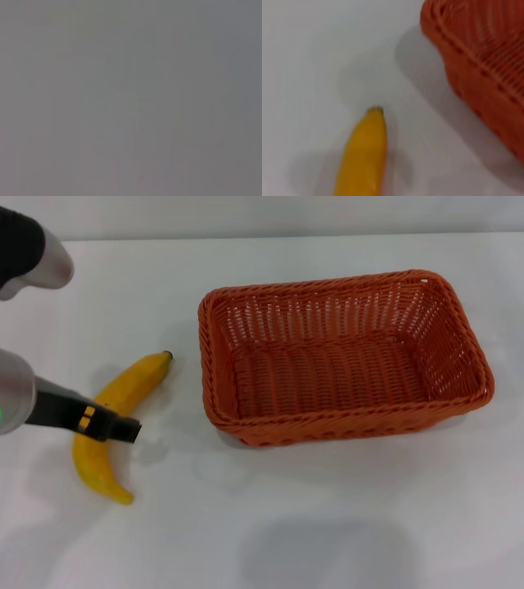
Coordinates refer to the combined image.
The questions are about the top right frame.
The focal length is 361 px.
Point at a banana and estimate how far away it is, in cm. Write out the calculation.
Position in the image: (360, 173)
Opposite edges: (338, 171), (384, 174)
Apparent span = √((384 − 338)² + (174 − 171)²) = 46 px
Physical span ≈ 3.7 cm
Distance from the camera = focal length × physical span ÷ apparent span = 361 × 3.7 ÷ 46 = 29.0 cm
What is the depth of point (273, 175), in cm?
32.1
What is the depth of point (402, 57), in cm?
36.7
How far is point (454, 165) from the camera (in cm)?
31.2
